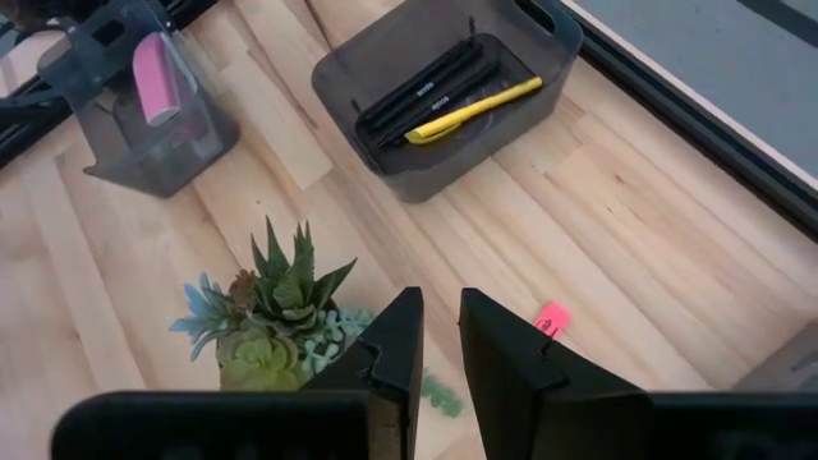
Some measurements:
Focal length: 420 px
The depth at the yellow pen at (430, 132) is 396 mm.
